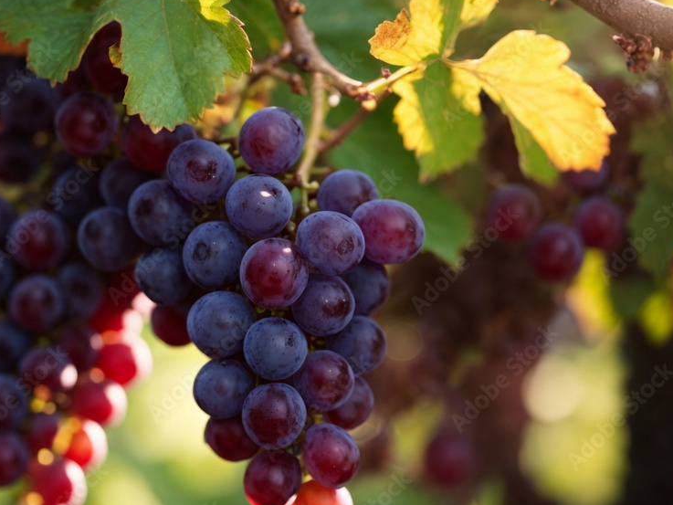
Which is farther from the spot the photo was taken from, the grape cluster seen at <54, 283> or point <227, 236>?
[a] the grape cluster seen at <54, 283>
[b] point <227, 236>
Answer:
a
quick q: point <120, 342> farther from cam than the yellow grape leaf seen at <545, 98>?
[a] No
[b] Yes
Answer:
b
Say the depth of the vine stem seen at <313, 129>.
[a] 9.9 inches
[b] 15.7 inches
[c] 24.9 inches
Answer:
a
